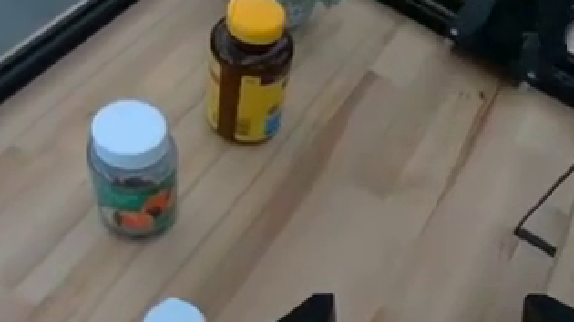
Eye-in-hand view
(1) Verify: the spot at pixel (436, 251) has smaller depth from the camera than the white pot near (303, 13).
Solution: Yes
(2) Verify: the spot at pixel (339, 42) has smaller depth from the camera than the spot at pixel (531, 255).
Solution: No
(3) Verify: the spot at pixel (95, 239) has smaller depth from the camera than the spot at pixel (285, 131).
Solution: Yes
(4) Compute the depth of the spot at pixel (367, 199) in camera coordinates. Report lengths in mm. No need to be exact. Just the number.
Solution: 577
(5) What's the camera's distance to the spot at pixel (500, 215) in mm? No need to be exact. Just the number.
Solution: 589
